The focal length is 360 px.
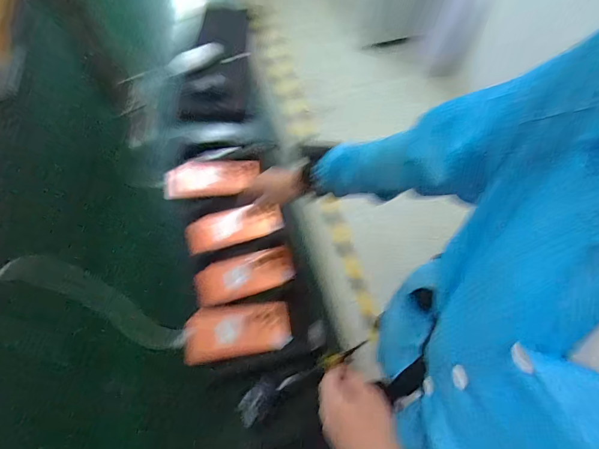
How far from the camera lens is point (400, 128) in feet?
8.182

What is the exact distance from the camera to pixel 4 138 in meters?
0.631

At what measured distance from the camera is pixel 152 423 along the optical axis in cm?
58.9

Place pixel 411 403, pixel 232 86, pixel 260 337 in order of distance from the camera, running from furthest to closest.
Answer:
pixel 232 86, pixel 260 337, pixel 411 403

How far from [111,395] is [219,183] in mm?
451

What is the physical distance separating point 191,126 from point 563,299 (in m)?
0.906

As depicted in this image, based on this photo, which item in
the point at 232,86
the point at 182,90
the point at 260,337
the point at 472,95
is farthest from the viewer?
the point at 232,86

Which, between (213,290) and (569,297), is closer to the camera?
(569,297)

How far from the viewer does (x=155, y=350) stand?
24.07 inches

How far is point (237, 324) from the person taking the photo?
0.665 meters

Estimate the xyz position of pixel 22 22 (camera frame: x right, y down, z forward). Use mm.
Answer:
(-513, -374, 671)

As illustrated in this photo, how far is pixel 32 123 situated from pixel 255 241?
1.524 ft

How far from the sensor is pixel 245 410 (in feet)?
2.054

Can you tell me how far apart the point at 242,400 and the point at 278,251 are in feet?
0.917

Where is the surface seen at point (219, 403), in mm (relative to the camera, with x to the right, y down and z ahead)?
(-138, 310, 628)

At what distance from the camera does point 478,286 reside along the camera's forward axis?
0.416 m

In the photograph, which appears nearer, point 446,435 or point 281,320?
point 446,435

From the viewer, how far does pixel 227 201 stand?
0.814 meters

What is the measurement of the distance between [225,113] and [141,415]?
800 mm

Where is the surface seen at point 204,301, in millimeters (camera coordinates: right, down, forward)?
(-178, 145, 681)

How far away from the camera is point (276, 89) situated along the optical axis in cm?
185.3

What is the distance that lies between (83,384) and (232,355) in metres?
0.231

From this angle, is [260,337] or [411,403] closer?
[411,403]
